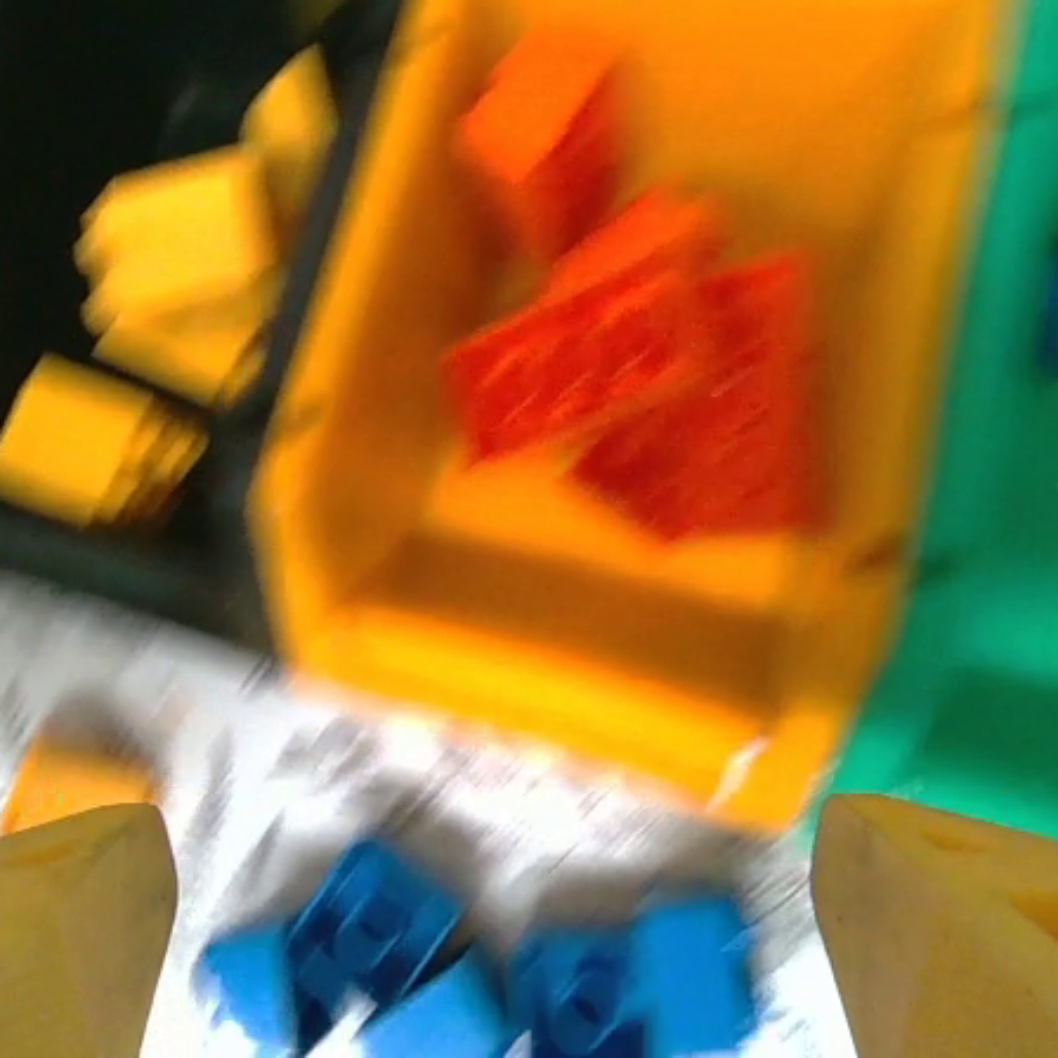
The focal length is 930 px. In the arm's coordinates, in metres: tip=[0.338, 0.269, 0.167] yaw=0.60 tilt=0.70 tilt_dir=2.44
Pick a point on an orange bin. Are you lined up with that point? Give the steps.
Orange bin: pixel (546, 660)
Going straight down, the gripper lands at: (603, 767)
Gap right in the picture: about -0.010 m
Gap up in the picture: about 0.024 m
Picture right, in the arm's axes = (cos(yaw), sin(yaw)) = (cos(0.60), sin(0.60)) = (0.825, 0.565)
Picture up, in the arm's axes = (-sin(yaw), cos(yaw)) = (-0.565, 0.825)
Move = gap right * picture right + gap up * picture up = -0.010 * (0.825, 0.565) + 0.024 * (-0.565, 0.825) = (-0.022, 0.014) m
Target = tip + move = (0.338, 0.269) + (-0.022, 0.014) = (0.316, 0.283) m
Distance to move = sqrt((-0.022)^2 + 0.014^2) = 0.026 m
Lined up (within 0.02 m)? 0.026 >= 0.02, so no
